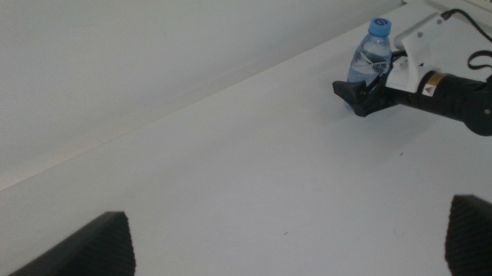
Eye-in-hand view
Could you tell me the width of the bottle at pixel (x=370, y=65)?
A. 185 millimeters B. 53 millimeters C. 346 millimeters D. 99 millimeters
B.
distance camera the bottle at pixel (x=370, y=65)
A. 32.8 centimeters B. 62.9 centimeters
B.
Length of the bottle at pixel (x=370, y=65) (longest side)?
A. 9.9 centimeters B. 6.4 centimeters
A.
